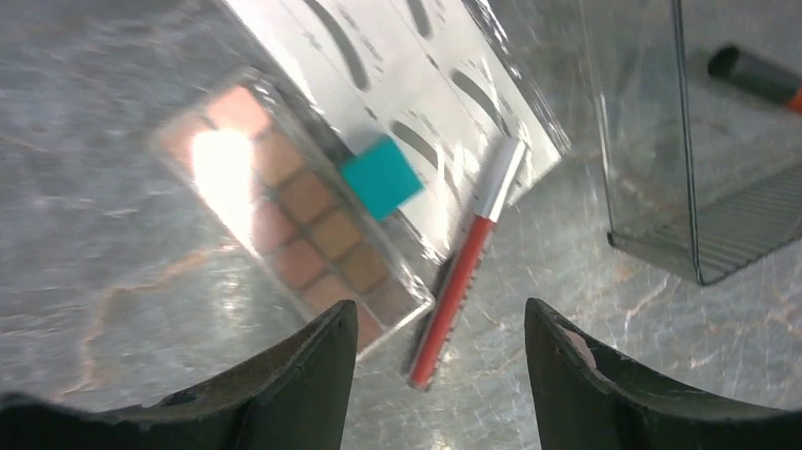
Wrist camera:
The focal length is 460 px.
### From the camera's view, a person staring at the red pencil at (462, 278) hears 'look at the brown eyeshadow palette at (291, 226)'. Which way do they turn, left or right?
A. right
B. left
B

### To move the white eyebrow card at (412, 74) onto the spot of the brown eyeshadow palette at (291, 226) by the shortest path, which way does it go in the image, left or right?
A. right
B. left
B

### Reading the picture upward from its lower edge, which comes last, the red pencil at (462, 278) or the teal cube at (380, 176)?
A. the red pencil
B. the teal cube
B

